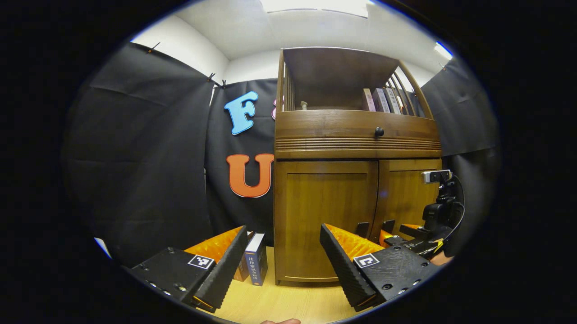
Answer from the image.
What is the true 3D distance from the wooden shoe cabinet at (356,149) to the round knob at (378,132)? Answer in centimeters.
8.0 centimeters
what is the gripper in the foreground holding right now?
it isn't holding anything, its jaws are open and empty.
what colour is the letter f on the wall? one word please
blue
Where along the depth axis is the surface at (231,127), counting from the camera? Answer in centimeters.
86.2 centimeters
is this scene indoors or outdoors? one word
indoors
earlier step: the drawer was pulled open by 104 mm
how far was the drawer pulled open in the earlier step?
104 mm
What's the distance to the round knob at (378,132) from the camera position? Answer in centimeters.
29.6 centimeters
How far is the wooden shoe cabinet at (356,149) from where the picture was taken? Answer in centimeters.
31.5 centimeters
